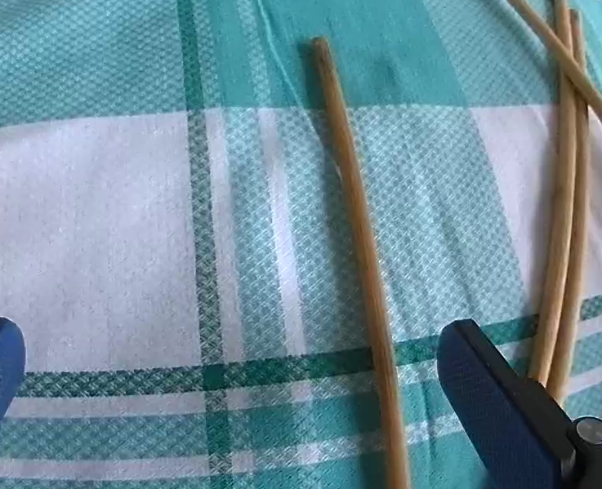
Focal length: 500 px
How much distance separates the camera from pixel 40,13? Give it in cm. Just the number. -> 14.9
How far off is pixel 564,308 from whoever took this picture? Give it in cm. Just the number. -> 14.8
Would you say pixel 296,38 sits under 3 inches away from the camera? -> no
